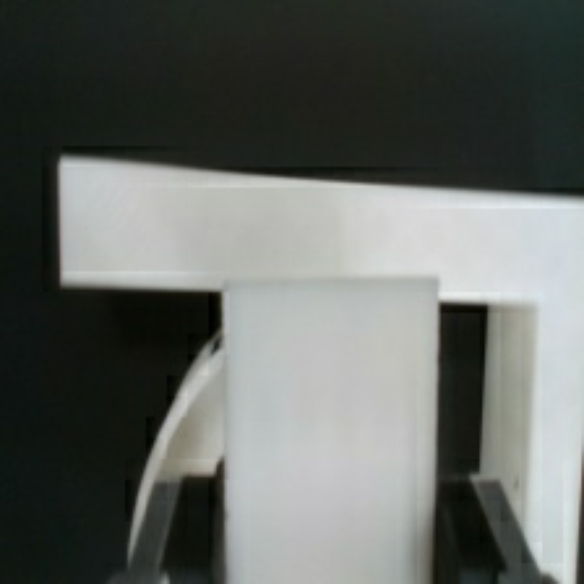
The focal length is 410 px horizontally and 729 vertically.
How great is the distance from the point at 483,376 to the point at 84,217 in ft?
0.50

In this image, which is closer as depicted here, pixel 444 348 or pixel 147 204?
pixel 147 204

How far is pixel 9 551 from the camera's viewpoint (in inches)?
6.15

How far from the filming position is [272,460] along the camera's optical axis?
0.08m

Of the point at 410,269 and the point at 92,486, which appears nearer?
the point at 410,269

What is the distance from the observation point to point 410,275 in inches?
5.30

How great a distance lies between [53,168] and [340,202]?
10.3 cm

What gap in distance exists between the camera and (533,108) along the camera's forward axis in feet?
0.55

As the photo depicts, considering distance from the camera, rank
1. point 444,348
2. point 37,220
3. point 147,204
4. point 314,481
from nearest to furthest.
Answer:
point 314,481 < point 147,204 < point 37,220 < point 444,348

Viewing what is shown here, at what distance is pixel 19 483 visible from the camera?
0.508 ft

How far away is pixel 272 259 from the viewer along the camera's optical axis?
0.421ft

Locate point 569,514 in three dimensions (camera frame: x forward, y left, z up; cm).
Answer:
(14.6, -9.7, -4.5)

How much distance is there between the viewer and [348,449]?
78mm

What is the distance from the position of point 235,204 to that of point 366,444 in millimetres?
65

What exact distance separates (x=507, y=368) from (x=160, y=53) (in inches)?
5.70

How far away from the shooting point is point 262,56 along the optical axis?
6.06 inches

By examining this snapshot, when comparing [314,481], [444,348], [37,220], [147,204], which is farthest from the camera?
[444,348]

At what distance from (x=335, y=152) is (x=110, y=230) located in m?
0.08

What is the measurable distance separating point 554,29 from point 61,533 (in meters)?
0.22

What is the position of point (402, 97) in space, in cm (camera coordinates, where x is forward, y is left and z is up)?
(16.1, -4.2, 4.2)

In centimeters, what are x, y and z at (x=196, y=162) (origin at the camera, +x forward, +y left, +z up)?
(15.4, 3.7, 2.6)

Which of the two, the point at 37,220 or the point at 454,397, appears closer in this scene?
the point at 37,220

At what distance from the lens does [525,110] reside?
16.6cm
